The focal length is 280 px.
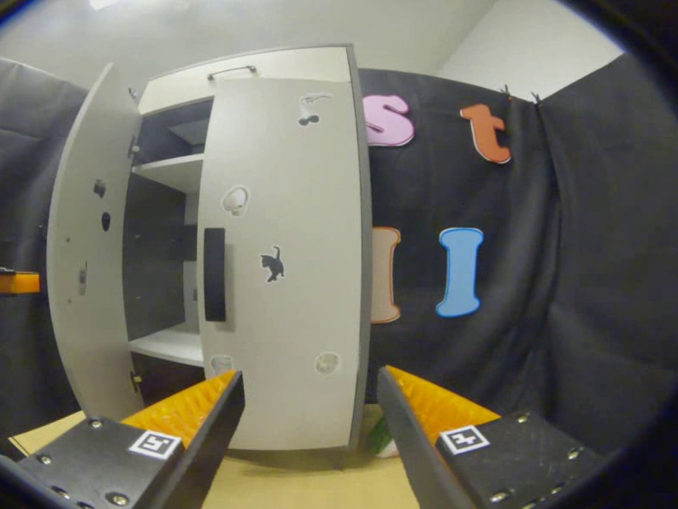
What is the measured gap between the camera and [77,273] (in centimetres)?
31.4

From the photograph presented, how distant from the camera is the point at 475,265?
2.668 ft

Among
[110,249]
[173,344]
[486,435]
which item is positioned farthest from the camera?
[173,344]

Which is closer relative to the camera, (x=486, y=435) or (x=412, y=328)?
(x=486, y=435)

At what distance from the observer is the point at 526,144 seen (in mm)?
796

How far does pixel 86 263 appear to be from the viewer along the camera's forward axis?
338 mm

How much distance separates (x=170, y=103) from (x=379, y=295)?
807 mm

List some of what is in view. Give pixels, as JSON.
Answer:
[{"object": "wooden tabletop", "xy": [306, 501]}]

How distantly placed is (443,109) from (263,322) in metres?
0.947

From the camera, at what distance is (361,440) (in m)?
0.591

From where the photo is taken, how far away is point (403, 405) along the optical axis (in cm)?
10.6

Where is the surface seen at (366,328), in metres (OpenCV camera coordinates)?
(0.047, 0.136, 0.434)

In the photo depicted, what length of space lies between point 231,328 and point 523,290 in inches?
36.40

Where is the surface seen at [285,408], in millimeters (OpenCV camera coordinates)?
(-89, 320, 423)

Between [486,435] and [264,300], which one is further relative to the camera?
[264,300]

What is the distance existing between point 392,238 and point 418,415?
72.4 cm

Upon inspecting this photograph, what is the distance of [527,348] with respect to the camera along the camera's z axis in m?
0.841

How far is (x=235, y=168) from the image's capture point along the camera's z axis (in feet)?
1.369
